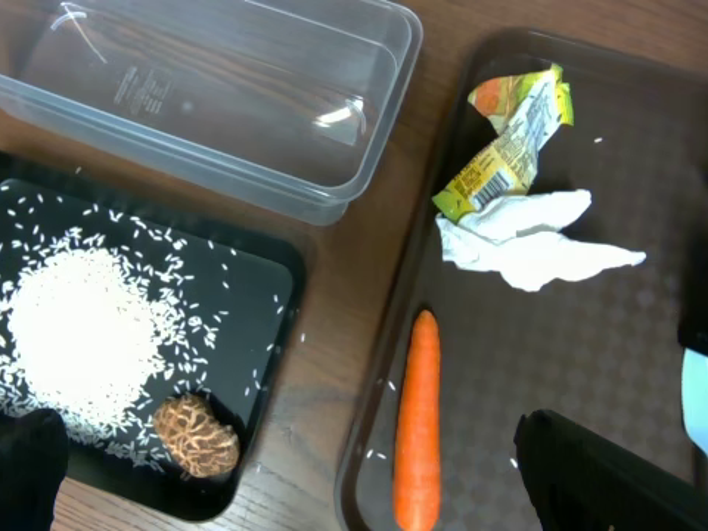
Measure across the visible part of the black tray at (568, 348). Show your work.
Real size ≈ 20.2 cm
Opposite edges: (400, 268), (675, 342)
Apparent size = √((675 - 400)² + (342 - 268)²) = 285 px
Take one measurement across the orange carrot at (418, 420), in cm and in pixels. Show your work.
Real size ≈ 2.6 cm
Opposite edges: (398, 420), (438, 420)
Apparent size = 438 - 398 = 40 px
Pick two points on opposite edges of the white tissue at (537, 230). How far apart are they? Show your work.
Real size ≈ 5.9 cm
Opposite edges: (529, 196), (550, 279)
Apparent size = √((550 - 529)² + (279 - 196)²) = 86 px
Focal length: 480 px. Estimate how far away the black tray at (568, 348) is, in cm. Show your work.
Distance from the camera = focal length · real size / apparent size = 480 · 20.2 / 285 = 34.0 cm
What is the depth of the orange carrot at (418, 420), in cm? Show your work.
Distance from the camera = focal length · real size / apparent size = 480 · 2.6 / 40 = 31.2 cm
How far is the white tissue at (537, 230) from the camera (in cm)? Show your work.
Distance from the camera = focal length · real size / apparent size = 480 · 5.9 / 86 = 32.9 cm
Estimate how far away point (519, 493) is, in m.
0.323
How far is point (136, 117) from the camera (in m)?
0.387
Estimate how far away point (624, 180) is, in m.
0.364
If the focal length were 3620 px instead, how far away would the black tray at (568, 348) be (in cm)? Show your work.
Distance from the camera = focal length · real size / apparent size = 3620 · 20.2 / 285 = 256.6 cm
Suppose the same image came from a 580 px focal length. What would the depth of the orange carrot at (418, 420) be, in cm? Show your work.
Distance from the camera = focal length · real size / apparent size = 580 · 2.6 / 40 = 37.7 cm
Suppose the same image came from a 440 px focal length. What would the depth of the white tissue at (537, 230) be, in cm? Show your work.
Distance from the camera = focal length · real size / apparent size = 440 · 5.9 / 86 = 30.2 cm
